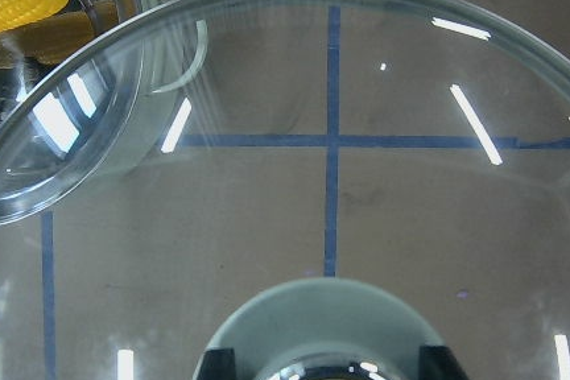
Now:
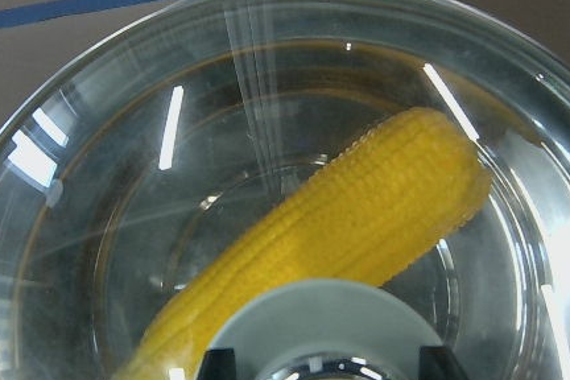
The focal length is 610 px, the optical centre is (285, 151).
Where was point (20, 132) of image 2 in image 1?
out of view
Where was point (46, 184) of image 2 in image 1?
out of view
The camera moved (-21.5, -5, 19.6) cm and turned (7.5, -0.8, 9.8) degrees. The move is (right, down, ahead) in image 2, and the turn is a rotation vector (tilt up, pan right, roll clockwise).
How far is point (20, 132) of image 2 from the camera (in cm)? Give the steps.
In image 1: out of view, so can't triangulate
Estimated depth ≈ 19.5 cm
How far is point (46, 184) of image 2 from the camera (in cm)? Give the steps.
In image 1: out of view, so can't triangulate
Estimated depth ≈ 21.0 cm
